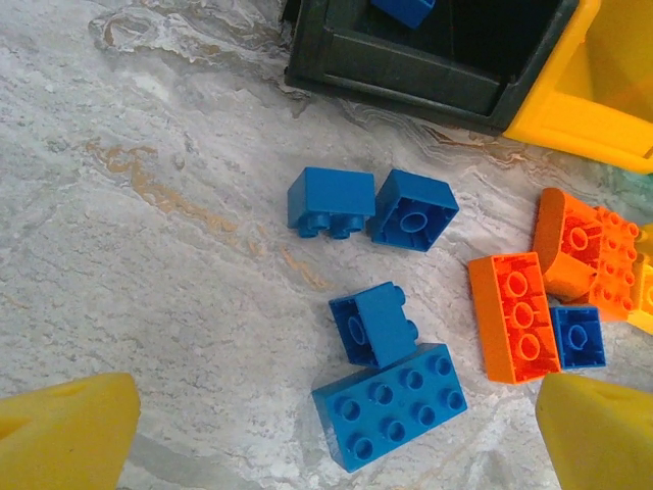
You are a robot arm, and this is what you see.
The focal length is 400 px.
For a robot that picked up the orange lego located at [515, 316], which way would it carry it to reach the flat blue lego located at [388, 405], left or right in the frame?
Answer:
Left.
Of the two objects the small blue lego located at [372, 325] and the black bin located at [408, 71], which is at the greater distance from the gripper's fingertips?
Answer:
The black bin.
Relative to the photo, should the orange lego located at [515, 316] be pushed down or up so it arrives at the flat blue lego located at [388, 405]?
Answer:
Down.
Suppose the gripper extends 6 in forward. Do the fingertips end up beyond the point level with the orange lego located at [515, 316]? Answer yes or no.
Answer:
Yes.
